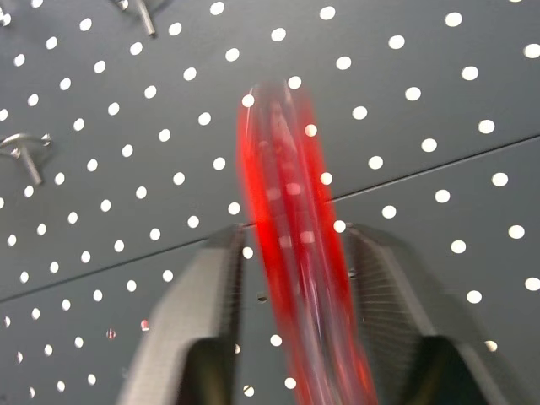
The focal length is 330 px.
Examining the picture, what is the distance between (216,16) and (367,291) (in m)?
0.155

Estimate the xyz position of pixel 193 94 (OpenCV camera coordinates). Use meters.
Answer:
(-0.039, -0.056, 0.169)

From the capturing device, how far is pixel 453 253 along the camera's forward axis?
0.141 m

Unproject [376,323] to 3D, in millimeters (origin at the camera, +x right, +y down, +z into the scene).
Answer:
(25, 28, 78)

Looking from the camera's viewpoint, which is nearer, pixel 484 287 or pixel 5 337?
pixel 484 287

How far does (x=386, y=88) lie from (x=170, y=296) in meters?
0.133

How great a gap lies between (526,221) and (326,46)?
0.377 feet

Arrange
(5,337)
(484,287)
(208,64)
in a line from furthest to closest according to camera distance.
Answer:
(5,337) → (208,64) → (484,287)

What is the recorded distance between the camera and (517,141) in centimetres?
13.7

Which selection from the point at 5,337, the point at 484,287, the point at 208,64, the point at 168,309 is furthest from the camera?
the point at 5,337

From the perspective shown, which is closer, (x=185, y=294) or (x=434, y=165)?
(x=185, y=294)

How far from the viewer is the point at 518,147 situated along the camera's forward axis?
0.136 m

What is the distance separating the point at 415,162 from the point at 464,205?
0.027 m

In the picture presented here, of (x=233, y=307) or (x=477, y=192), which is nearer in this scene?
(x=233, y=307)

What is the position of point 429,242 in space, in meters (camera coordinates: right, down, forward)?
(0.069, 0.017, 0.143)

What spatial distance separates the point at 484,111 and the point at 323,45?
77mm

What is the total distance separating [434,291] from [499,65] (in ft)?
0.407

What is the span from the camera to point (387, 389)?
0.238 ft

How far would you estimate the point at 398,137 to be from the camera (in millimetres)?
149

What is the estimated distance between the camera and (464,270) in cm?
13.9

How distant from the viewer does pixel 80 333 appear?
18.2 cm

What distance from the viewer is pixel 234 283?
2.72 inches

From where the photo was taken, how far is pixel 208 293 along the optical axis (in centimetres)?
6.6
